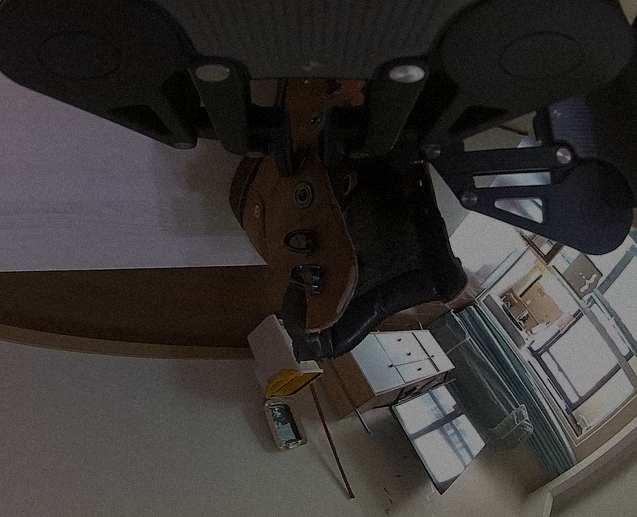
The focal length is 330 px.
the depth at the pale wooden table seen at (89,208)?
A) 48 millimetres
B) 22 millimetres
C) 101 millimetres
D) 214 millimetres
D)
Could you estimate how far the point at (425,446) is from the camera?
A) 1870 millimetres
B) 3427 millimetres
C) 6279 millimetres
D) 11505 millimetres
A)
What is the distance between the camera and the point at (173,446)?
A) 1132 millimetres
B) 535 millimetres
A)
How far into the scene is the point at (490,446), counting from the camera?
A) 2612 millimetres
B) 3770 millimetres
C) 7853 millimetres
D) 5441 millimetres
A)
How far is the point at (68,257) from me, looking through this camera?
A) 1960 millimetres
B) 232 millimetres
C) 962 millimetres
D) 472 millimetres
B)
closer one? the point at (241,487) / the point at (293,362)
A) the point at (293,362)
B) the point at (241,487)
B)
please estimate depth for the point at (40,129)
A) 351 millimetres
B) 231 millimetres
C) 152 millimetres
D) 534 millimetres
C)
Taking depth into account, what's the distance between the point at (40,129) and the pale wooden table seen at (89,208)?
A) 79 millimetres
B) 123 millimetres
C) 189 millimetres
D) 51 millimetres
A)
